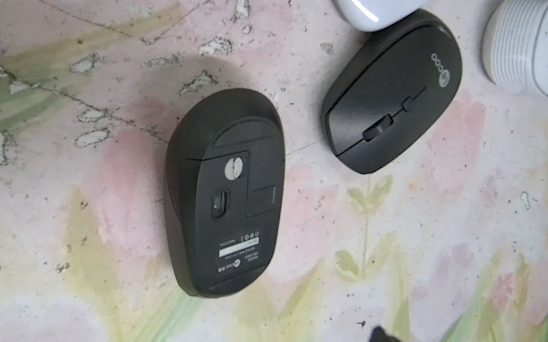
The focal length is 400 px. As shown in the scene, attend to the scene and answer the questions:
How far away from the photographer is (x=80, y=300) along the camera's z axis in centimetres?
17.9

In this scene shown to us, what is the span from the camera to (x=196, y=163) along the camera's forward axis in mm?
163

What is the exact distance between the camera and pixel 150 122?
7.16 inches

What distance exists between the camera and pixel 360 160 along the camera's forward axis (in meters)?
0.240

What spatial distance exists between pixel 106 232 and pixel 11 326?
0.056 m

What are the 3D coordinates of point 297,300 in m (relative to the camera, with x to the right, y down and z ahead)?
(0.011, 0.072, 0.257)

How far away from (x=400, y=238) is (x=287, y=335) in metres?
0.100

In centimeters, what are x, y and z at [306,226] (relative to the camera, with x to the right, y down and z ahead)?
(1.6, 3.0, 24.9)

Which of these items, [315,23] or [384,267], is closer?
[315,23]

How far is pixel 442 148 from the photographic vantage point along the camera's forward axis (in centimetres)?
30.6

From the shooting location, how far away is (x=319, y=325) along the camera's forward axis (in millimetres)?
272

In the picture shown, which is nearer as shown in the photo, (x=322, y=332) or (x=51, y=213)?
(x=51, y=213)

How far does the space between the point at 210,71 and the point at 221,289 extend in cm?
9.9

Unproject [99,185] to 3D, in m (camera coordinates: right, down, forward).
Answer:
(-0.081, 0.007, 0.173)

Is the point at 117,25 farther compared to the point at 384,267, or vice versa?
the point at 384,267

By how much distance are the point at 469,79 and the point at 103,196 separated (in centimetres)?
25.7

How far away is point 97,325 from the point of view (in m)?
0.186

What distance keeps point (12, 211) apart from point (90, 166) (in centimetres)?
3.7

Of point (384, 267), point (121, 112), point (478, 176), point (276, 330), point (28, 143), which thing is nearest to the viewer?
point (28, 143)

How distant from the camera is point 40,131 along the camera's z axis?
154mm

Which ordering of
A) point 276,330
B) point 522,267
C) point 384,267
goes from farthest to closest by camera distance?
point 522,267 → point 384,267 → point 276,330

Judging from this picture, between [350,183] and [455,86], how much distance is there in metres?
0.077

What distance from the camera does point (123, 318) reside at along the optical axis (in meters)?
0.193
